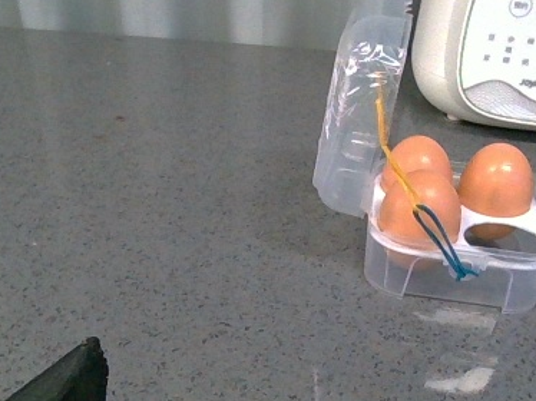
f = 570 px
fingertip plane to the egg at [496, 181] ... 21.1 centimeters.
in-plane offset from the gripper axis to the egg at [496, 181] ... 10.7 centimeters to the right, then 5.9 centimeters down.
